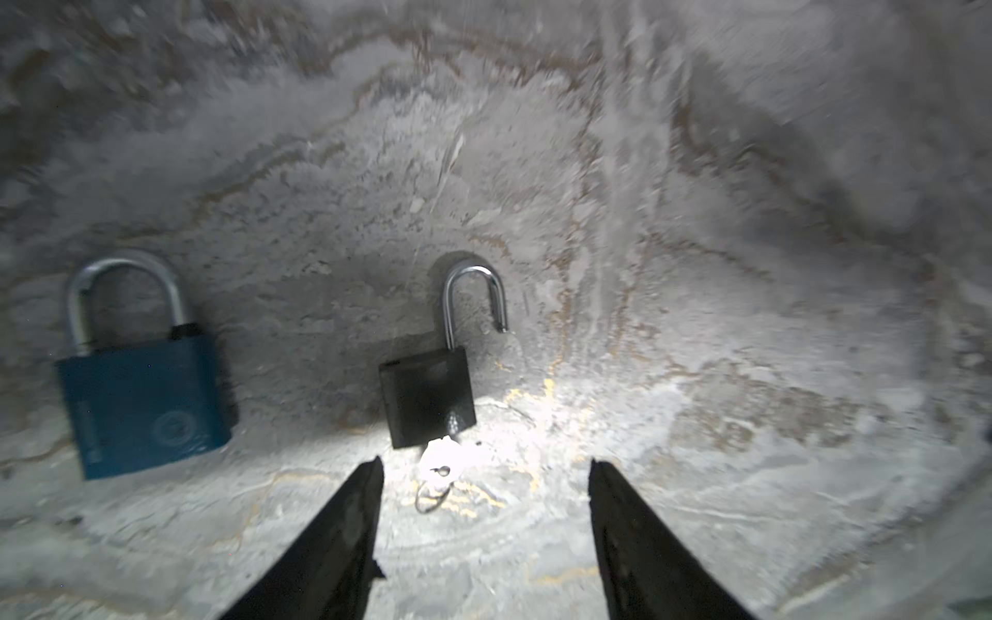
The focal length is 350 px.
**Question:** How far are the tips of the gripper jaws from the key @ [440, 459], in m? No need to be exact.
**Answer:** 0.05 m

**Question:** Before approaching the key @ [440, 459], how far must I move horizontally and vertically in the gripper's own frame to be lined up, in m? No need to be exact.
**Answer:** left: 0.02 m and down: 0.03 m

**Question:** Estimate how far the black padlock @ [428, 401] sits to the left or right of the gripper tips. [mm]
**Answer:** left: 20 mm

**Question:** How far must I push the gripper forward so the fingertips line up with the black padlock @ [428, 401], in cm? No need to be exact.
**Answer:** 3 cm

